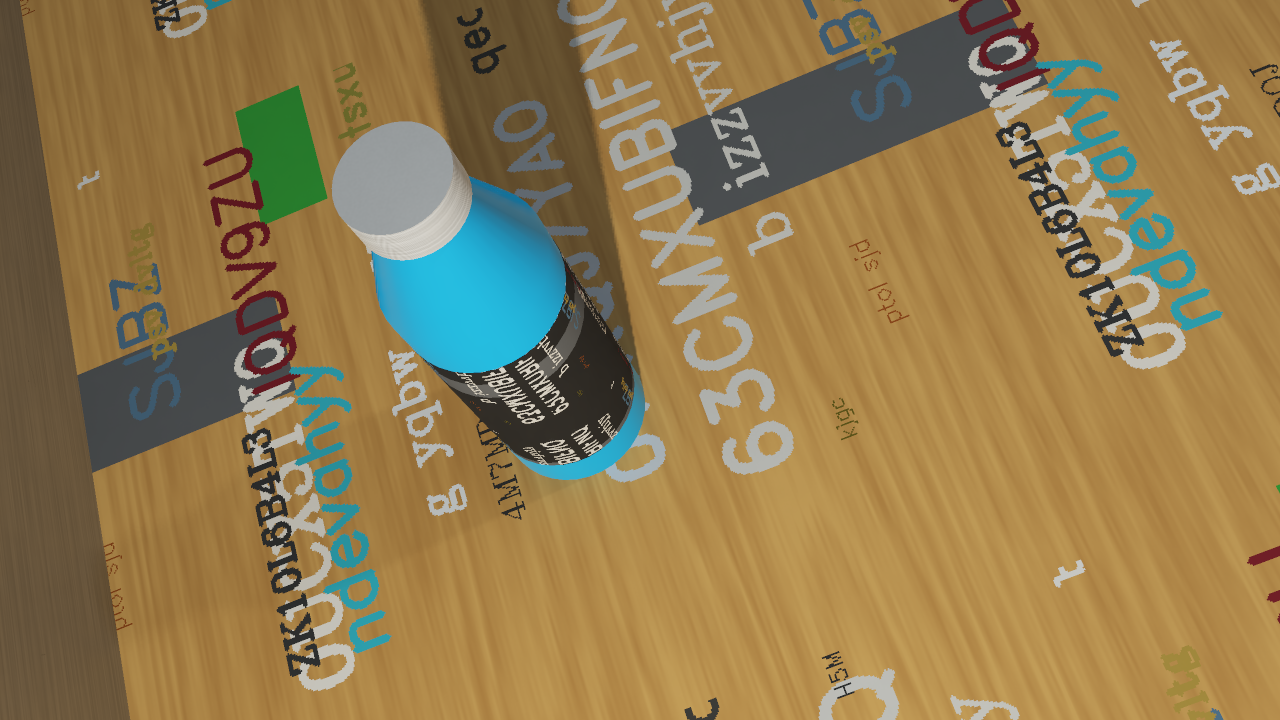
what depth is the bottle @ [489, 302] at
In cm, please. Leave out the unit.
36.2

Say the depth of the spot at pixel [409, 275]. In cm, please. Leave out the unit.
35.2

Depth order question: does the spot at pixel [480, 214] come after the spot at pixel [169, 579] going away from the camera? Write 1 for yes and 0 for no.
0

What is the range offset of the spot at pixel [81, 59] behind the spot at pixel [554, 324]? In cm, please. Leave out the unit.
20.2

Give the depth of the spot at pixel [501, 415] relative to the camera. In cm, please. Leave out the unit.
41.4

how far away is the spot at pixel [383, 250] from the camera in this shot
In cm, please. Leave out the unit.
34.0

